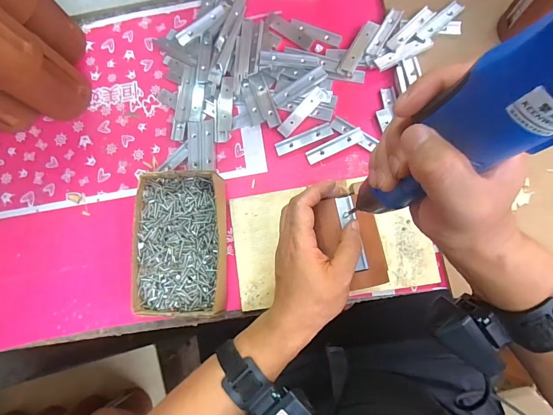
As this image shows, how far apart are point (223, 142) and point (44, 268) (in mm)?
300

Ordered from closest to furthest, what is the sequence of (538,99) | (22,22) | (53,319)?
1. (538,99)
2. (22,22)
3. (53,319)

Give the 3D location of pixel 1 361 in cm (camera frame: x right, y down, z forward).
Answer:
(-86.1, 48.2, 110.4)

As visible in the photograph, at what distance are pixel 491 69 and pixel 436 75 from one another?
0.042m

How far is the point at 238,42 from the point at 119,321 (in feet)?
1.320

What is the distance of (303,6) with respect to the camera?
0.504 metres

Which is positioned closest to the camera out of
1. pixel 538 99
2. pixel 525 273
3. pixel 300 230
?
pixel 538 99

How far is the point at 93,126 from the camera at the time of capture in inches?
20.13

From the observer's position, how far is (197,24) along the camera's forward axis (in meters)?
0.497

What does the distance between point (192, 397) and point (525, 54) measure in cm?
35.2

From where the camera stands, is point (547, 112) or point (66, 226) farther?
point (66, 226)

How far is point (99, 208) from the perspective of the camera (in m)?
0.493

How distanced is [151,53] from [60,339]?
0.415 metres

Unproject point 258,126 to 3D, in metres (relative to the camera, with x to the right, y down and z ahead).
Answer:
(-0.025, -0.111, 0.486)

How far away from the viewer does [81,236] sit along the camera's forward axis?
19.25 inches

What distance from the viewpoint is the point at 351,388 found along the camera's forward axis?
16.85 inches

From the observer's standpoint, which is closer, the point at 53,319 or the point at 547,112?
the point at 547,112

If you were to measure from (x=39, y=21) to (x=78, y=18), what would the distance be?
0.095 m

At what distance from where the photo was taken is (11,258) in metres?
0.487

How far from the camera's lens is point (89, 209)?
49.3cm

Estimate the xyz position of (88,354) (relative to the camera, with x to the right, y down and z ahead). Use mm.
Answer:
(-587, 459, 1099)

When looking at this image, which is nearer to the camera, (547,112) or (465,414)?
(547,112)

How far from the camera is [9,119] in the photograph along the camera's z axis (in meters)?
0.492
